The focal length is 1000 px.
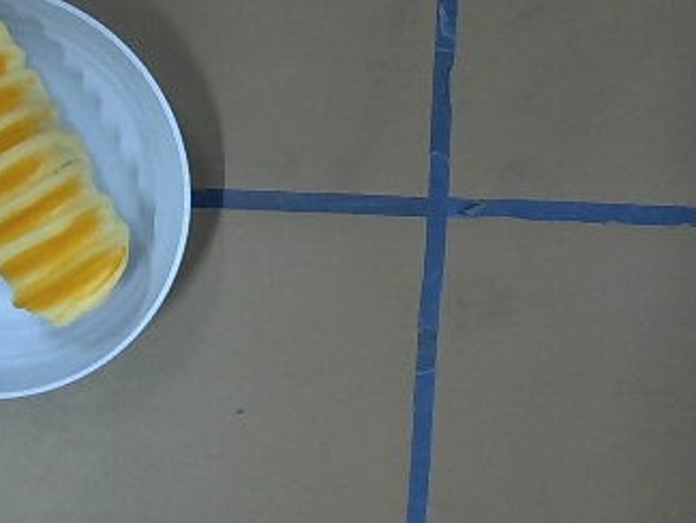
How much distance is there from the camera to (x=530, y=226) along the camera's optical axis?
1.642ft

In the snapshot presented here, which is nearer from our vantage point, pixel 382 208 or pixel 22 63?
pixel 22 63

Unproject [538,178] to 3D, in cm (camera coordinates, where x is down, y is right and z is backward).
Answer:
(-4.1, 9.4, -49.6)

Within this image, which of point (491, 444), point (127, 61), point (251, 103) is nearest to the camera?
point (127, 61)

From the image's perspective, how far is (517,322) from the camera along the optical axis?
509 mm

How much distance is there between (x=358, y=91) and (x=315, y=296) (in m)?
0.105

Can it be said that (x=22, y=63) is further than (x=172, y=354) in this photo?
No

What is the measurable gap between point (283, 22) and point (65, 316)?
0.576ft

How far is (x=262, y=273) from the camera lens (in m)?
0.502

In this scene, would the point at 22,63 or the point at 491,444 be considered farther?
the point at 491,444

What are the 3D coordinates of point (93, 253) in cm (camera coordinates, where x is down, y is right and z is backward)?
(-0.3, -11.8, -45.7)

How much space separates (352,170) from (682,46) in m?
0.169

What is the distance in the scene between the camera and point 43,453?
1.692ft

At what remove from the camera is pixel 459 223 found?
499 millimetres

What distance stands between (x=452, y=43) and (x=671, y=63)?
106mm

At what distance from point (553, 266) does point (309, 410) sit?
0.469 feet

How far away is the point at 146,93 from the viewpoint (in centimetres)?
46.3

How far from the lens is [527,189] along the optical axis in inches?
19.56

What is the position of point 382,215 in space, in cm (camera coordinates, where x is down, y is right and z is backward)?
(-2.3, 1.7, -49.7)

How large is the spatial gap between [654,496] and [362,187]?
0.219 meters

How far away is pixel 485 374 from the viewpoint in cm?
51.4

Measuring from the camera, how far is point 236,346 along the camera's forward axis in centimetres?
50.8

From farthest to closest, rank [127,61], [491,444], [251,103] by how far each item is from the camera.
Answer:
[491,444]
[251,103]
[127,61]
